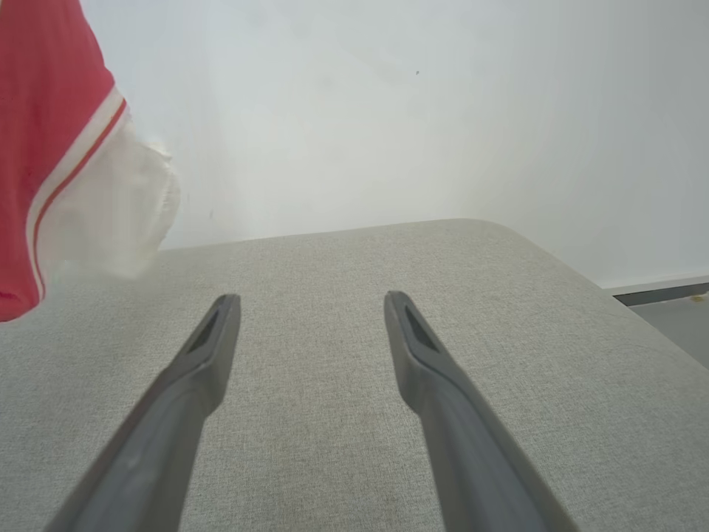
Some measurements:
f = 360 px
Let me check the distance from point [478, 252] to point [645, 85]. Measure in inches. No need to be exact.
approx 20 inches
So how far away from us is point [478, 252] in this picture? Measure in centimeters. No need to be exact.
I'd estimate 45 centimeters.
